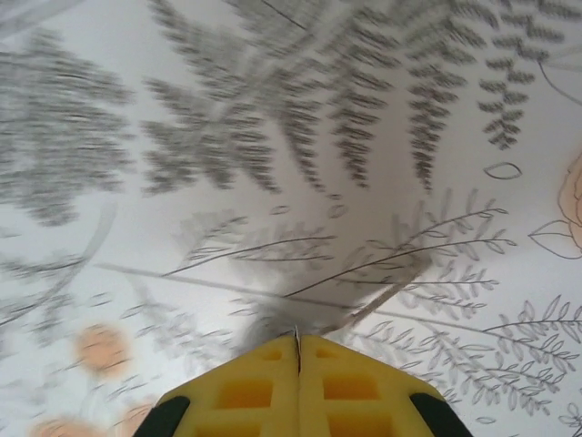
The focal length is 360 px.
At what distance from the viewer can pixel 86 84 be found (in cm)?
10.3

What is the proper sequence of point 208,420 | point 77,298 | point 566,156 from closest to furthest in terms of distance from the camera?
point 208,420 → point 566,156 → point 77,298

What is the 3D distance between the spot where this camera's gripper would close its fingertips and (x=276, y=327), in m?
0.025

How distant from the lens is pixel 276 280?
0.113m

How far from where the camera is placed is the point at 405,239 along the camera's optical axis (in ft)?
0.345

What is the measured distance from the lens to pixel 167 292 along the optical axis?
0.119 meters

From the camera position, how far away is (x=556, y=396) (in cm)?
11.4

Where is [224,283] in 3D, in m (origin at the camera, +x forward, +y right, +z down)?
(0.115, -0.023, 0.021)

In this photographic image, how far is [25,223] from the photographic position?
4.62 inches

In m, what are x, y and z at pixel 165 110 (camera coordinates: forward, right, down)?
(0.102, -0.037, -0.031)

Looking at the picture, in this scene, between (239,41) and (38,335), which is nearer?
(239,41)

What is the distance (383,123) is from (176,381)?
0.113 metres

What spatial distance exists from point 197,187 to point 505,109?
88 millimetres

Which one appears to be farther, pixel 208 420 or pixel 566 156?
pixel 566 156

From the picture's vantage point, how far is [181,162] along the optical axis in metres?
0.106

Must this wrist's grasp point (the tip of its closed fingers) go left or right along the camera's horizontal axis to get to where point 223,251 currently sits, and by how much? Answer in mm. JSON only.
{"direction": "left", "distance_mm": 23}

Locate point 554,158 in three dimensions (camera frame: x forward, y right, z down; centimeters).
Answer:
(9.5, 7.0, -1.6)

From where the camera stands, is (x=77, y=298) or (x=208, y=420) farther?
(x=77, y=298)

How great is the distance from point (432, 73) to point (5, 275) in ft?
0.503

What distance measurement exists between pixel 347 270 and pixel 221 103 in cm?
6.2

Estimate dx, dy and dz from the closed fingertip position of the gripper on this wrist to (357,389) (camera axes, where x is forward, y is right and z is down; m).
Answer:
(-0.022, 0.012, -0.001)

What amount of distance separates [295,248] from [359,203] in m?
0.024

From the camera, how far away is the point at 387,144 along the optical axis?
98mm

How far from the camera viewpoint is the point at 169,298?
119 millimetres

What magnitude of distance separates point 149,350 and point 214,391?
0.072 m

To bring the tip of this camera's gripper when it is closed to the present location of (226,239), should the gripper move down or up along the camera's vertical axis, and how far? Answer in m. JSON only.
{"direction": "up", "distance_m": 0.029}

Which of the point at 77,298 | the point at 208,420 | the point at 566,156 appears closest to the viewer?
the point at 208,420
